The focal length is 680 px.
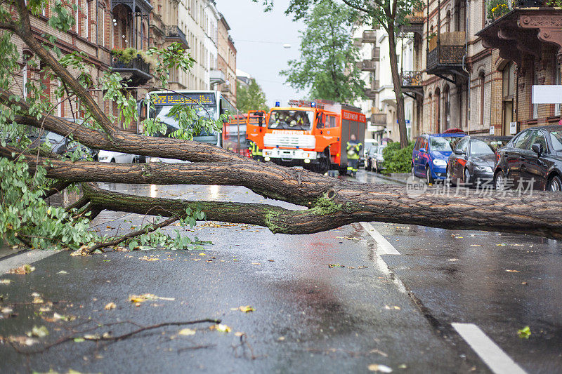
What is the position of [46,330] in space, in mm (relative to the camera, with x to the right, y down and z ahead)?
(-1519, 927, 4395)

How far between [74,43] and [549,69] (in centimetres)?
2122

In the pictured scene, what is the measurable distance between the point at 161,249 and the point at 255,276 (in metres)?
1.93

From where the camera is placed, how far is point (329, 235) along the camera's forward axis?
993cm

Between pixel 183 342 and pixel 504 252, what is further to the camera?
pixel 504 252

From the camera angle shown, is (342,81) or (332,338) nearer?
(332,338)

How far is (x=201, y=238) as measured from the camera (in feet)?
30.2

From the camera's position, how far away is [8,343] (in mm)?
4102

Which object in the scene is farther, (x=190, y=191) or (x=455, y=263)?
(x=190, y=191)

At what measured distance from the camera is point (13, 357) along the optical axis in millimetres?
3846

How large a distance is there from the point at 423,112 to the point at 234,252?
37.6 meters

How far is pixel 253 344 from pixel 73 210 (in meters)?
4.56

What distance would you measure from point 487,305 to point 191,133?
5.10 meters

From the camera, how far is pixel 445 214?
235 inches

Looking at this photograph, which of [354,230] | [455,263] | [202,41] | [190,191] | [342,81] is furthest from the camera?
[202,41]

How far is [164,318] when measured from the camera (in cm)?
473

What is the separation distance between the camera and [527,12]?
20.7 metres

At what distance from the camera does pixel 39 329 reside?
440cm

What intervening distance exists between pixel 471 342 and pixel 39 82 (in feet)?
20.7

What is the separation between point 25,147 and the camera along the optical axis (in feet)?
25.4

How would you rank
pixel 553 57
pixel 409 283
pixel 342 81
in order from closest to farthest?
pixel 409 283, pixel 553 57, pixel 342 81

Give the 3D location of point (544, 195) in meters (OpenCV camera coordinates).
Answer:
(2.26, 0.07, 5.83)

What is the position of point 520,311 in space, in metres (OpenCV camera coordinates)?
(1.83, 0.95, 5.21)
